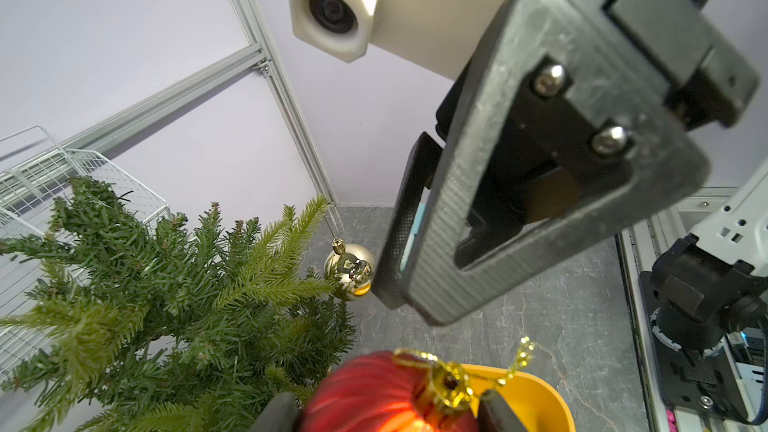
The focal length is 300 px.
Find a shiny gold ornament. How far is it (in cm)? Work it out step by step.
Location: (350, 271)
Edges: (343, 287), (358, 245)
Apparent size = sqrt((358 - 343)^2 + (287 - 245)^2) = 45 px
Actual size ≈ 4.4 cm
Distance from the camera = focal length * actual size / apparent size = 300 * 4.4 / 45 = 29.3 cm
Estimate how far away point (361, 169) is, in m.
0.835
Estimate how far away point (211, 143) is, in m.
0.635
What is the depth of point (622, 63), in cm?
6.7
